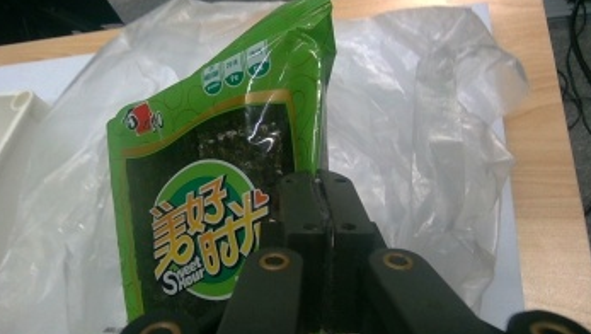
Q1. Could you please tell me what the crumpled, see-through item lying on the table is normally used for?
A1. Carrying or holding things

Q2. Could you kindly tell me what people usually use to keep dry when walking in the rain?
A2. An umbrella or raincoat

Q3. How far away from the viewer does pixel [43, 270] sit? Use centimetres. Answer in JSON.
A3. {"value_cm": 25.0}

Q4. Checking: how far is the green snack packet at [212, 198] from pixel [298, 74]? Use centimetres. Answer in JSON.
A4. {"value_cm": 5.4}

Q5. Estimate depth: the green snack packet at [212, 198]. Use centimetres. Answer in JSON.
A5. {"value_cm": 13.4}

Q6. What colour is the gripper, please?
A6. Mostly black

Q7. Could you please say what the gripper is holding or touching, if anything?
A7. The gripper appears to be holding the edge of a snack packet.

